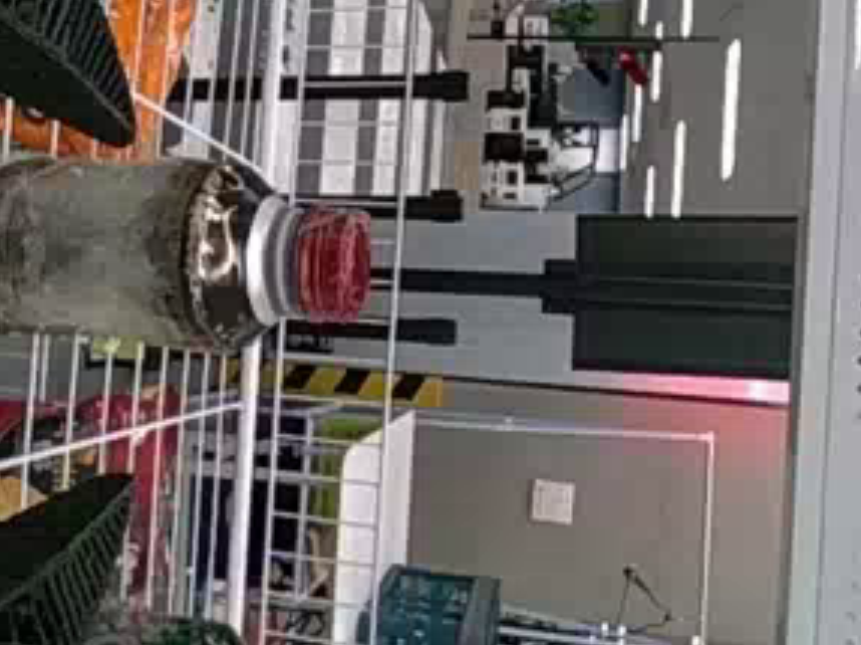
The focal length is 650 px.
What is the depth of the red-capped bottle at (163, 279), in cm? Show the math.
Actual size ≈ 6.2 cm
Edge pixels: (155, 346), (178, 157)
Apparent size = √((178 − 155)² + (346 − 157)²) = 190 px
Distance = focal length × actual size / apparent size = 650 × 6.2 / 190 = 21.2 cm
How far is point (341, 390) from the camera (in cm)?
217.9
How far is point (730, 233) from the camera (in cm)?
134.0
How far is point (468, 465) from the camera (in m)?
2.068
